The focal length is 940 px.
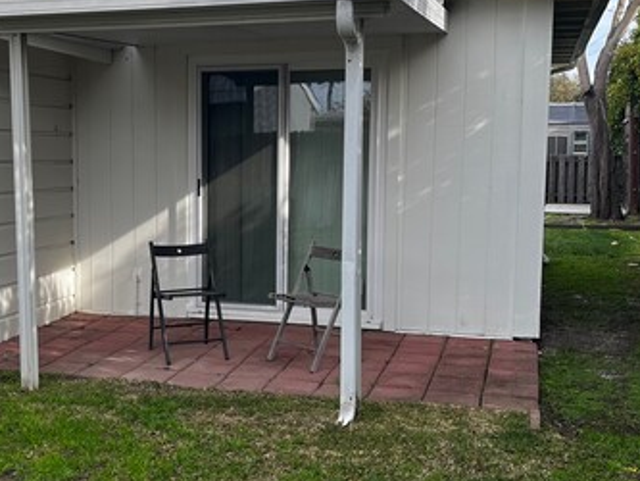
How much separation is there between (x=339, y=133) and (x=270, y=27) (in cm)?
134

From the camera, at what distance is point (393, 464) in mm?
4375

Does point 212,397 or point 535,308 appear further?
point 535,308

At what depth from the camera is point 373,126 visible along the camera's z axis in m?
7.12

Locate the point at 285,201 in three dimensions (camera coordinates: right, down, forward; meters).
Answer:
(-0.28, -0.31, 7.39)

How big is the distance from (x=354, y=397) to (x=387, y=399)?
0.45 m

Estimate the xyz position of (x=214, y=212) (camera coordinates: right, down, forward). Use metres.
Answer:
(-0.86, -0.23, 7.57)

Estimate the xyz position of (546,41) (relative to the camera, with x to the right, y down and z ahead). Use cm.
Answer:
(153, -136, 665)

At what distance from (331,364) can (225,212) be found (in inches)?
71.4

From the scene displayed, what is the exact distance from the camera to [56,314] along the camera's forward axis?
761 cm

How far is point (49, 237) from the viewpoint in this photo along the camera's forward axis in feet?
24.2

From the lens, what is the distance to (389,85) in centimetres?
703

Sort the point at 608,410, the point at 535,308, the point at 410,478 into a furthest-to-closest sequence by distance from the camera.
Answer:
the point at 535,308, the point at 608,410, the point at 410,478

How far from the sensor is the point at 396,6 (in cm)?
517

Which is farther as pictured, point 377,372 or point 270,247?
point 270,247

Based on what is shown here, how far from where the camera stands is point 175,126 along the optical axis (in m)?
7.48

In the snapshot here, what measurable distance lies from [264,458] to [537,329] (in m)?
3.14

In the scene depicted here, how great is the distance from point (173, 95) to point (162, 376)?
257 cm

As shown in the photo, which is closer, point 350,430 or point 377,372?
point 350,430

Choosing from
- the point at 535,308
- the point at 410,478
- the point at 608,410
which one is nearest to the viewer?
the point at 410,478

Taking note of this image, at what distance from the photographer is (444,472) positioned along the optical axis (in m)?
4.29

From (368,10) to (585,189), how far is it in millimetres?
21198

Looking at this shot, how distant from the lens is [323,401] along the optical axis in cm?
544
